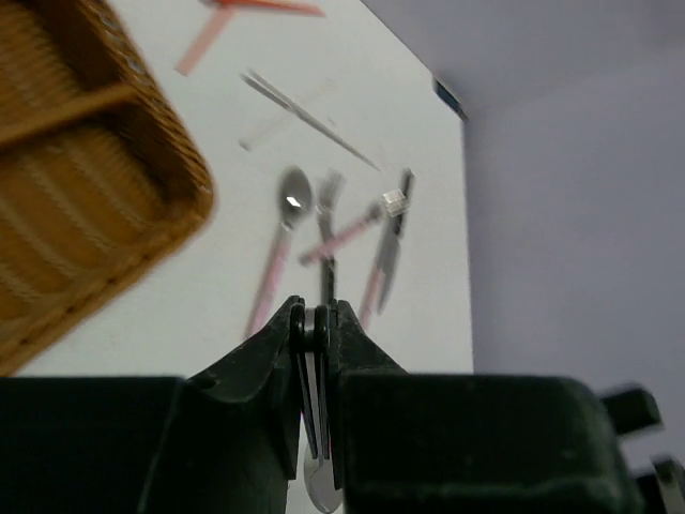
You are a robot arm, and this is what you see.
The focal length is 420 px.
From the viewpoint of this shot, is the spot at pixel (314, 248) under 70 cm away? Yes
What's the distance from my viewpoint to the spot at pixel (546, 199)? 76.5 cm
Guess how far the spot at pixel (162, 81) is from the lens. 35.4 cm
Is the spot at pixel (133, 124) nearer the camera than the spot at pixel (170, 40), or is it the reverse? The spot at pixel (133, 124)
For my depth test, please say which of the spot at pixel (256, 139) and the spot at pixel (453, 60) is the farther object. The spot at pixel (453, 60)
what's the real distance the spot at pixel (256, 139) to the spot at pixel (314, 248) 13.1 cm
